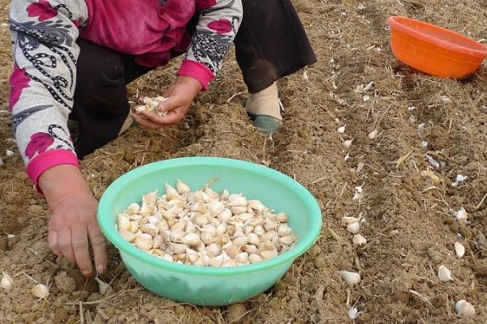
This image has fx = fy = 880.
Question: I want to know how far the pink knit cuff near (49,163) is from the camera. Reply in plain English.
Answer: It's about 1.44 m away.

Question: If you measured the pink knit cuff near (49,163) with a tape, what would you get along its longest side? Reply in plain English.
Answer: 0.08 m end to end.

